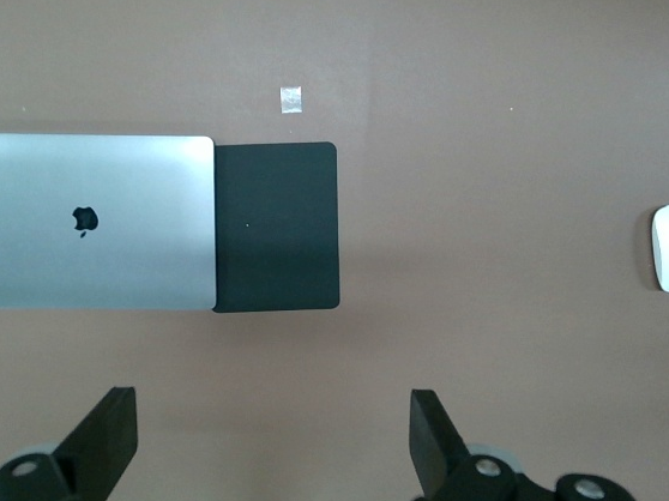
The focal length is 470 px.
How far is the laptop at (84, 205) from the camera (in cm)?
56.9
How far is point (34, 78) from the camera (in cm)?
53.8
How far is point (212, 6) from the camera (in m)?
0.53
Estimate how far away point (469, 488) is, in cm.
9.7
